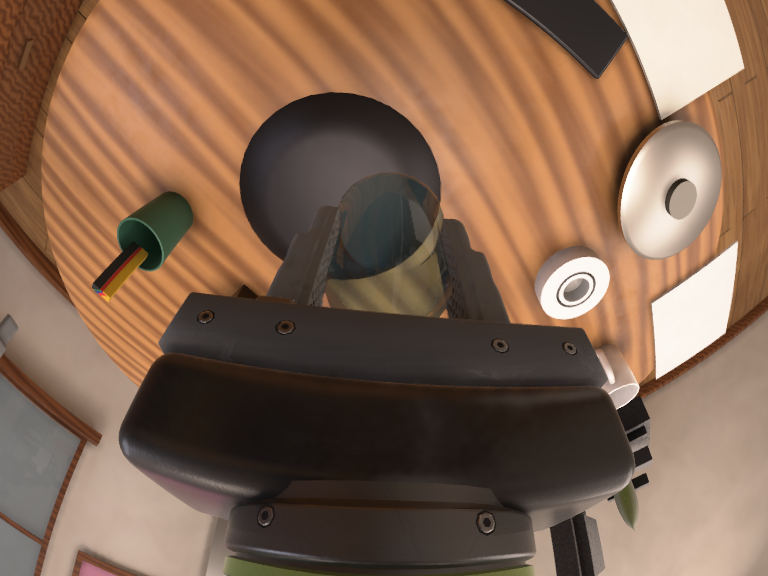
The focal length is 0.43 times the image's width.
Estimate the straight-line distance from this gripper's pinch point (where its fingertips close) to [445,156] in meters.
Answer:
0.188

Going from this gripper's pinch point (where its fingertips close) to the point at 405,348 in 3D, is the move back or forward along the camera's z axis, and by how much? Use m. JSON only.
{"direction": "back", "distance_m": 0.090}

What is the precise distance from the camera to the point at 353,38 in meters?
0.236

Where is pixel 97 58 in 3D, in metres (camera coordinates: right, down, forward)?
(-0.341, -0.273, 0.210)

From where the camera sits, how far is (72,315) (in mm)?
1396

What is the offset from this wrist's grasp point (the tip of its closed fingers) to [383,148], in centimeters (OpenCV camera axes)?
(-0.3, -10.1, 12.5)

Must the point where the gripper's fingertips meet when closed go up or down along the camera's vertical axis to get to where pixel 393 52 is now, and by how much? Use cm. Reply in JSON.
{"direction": "up", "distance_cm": 18.5}

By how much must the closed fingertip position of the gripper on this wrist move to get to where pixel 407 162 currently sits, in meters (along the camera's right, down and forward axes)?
(0.020, -0.091, 0.135)

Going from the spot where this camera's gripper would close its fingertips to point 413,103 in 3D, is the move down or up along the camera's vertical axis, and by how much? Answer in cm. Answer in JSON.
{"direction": "up", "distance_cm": 14.5}

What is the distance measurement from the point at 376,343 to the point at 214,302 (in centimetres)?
4.2

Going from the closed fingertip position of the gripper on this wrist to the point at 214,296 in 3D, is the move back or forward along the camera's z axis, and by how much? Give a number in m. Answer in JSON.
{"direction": "back", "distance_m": 0.084}

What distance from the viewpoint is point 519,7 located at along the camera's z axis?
199mm

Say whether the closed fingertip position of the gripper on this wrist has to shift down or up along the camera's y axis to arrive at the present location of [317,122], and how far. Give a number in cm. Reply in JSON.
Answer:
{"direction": "up", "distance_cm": 12.4}

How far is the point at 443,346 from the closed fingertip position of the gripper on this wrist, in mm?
99

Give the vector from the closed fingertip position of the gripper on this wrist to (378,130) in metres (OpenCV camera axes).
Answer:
(-0.008, -0.116, 0.117)

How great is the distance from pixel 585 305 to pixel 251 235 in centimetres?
44.7

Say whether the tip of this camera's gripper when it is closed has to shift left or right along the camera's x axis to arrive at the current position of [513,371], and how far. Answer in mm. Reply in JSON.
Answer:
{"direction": "right", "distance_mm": 26}

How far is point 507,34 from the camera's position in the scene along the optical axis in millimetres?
224

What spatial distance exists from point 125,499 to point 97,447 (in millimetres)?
335

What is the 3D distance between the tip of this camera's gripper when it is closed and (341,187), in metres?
0.171
